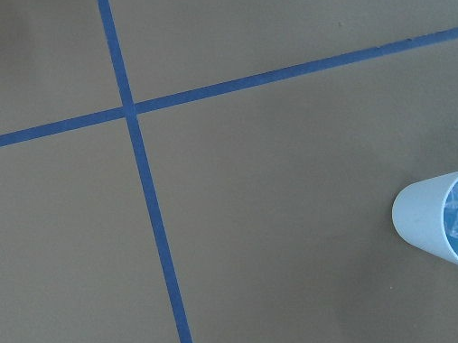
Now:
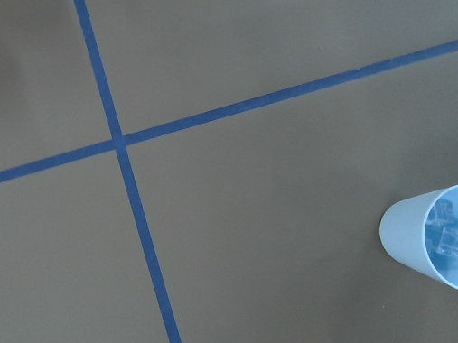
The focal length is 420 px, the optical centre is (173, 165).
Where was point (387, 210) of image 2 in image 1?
[401, 191]
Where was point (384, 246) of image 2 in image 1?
[395, 227]
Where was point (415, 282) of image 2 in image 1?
[424, 265]
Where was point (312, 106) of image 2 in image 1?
[329, 83]
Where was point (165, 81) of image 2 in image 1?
[180, 49]
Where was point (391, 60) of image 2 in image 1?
[412, 38]
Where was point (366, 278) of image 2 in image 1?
[375, 259]
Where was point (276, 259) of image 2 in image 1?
[286, 236]
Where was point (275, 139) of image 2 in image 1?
[289, 114]
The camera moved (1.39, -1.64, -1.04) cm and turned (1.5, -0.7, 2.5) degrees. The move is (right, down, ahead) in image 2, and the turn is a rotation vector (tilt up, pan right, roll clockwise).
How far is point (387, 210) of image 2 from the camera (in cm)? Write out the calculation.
In image 1: (401, 191)
Lens distortion: small
Without the rotation = (401, 191) rotated by (-1.5, 0.7, -2.5) degrees = (409, 192)
Parallax in x = 409 - 387 = 22 px
Pixels from centre = 409 - 173 = 236 px
Depth = (focal length · move right - pixels from centre · move ahead) / parallax = (420 · 1.39 - 236 · (-1.04)) / 22 = (583.8 - (-245.44)) / 22 = 829.24 / 22 = 37.7 cm
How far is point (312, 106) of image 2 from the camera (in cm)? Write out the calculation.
In image 1: (329, 83)
Lens distortion: small
Without the rotation = (329, 83) rotated by (-1.5, 0.7, -2.5) degrees = (331, 87)
Parallax in x = 331 - 312 = 19 px
Pixels from centre = 331 - 173 = 158 px
Depth = (focal length · move right - pixels from centre · move ahead) / parallax = (420 · 1.39 - 158 · (-1.04)) / 19 = (583.8 - (-164.32)) / 19 = 748.12 / 19 = 39.4 cm
